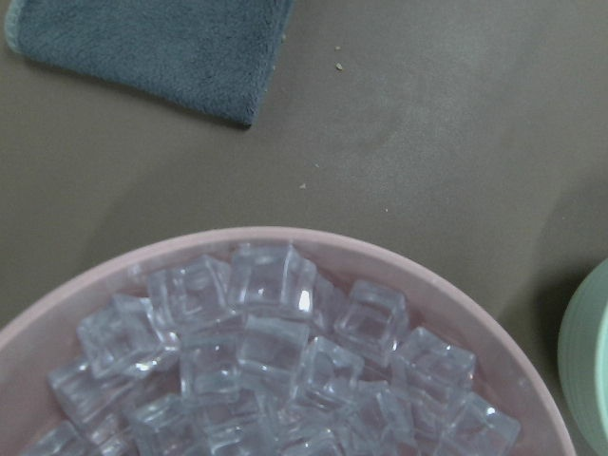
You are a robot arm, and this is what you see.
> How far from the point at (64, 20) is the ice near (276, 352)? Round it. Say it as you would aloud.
seven inches
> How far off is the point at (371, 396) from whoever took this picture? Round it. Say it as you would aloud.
six inches
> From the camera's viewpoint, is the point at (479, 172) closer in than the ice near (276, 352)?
no
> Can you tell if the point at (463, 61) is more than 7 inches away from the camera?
yes
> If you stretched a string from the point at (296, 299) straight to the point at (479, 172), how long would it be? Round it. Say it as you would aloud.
six inches
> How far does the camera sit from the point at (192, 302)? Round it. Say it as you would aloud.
six inches
